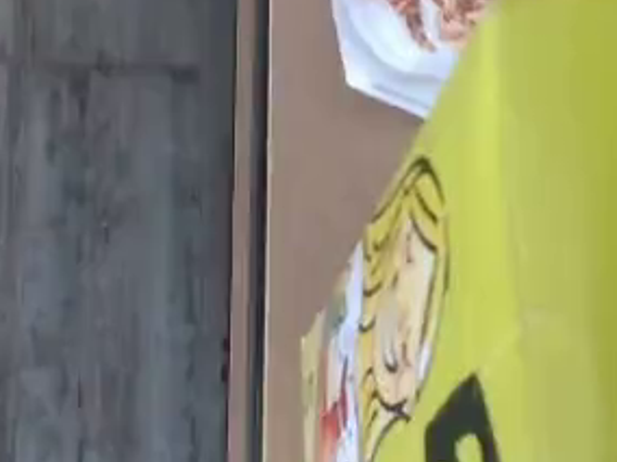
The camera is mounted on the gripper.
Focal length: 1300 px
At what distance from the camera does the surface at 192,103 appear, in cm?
109.6 cm
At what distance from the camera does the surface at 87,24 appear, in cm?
111.2 cm
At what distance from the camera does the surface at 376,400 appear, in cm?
19.1 cm
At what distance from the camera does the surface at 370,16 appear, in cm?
28.4 cm
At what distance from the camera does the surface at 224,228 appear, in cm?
106.0 cm
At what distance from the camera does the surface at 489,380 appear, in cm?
13.7 cm
